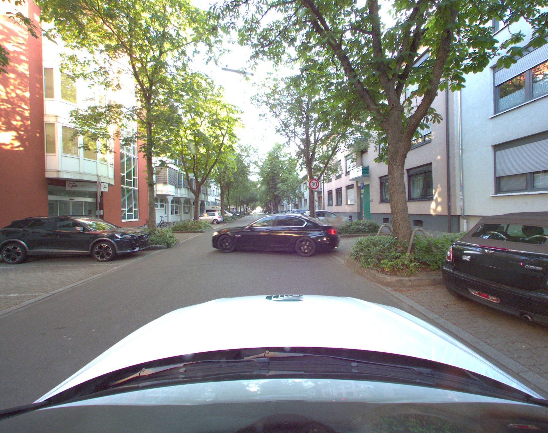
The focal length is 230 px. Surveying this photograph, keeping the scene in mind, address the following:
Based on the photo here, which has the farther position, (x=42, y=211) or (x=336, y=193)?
(x=336, y=193)

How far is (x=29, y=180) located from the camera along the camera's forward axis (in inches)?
445

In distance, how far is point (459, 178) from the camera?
989cm

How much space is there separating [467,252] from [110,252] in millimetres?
9515

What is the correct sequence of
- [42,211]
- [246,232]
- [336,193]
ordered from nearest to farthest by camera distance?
1. [246,232]
2. [42,211]
3. [336,193]

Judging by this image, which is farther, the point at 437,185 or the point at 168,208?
the point at 168,208

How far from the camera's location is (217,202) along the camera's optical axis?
2330 inches

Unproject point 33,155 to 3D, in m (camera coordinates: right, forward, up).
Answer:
(-11.83, 11.49, 2.99)

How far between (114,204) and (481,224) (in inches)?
828

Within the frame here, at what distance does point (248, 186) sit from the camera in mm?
43506

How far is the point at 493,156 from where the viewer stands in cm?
843

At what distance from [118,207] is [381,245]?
19.7 m

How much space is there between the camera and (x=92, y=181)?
13.7 m

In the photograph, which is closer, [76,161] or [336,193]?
[76,161]

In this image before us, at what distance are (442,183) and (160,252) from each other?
43.7ft

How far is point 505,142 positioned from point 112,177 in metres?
20.9

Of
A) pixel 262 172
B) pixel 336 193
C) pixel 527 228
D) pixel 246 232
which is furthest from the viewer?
pixel 262 172

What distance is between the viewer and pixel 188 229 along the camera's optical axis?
17.6 meters

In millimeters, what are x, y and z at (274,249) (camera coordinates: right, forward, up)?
(31, 7942, -1140)

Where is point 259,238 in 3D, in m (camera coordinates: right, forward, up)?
(-0.49, 8.08, -0.74)

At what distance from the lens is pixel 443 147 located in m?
10.6

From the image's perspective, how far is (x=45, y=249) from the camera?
7.73 m

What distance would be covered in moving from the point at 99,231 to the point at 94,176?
26.1 ft
